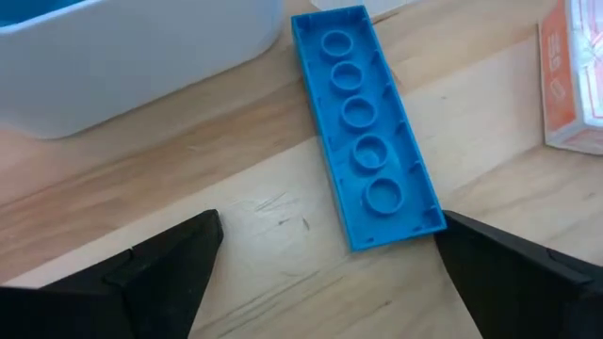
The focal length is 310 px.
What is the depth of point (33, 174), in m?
0.102
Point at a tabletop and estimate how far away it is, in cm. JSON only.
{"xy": [236, 179], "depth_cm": 10.0}
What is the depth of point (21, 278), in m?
0.093
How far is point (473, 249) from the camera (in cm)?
8.4
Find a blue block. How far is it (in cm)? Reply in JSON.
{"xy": [364, 179], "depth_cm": 9.9}
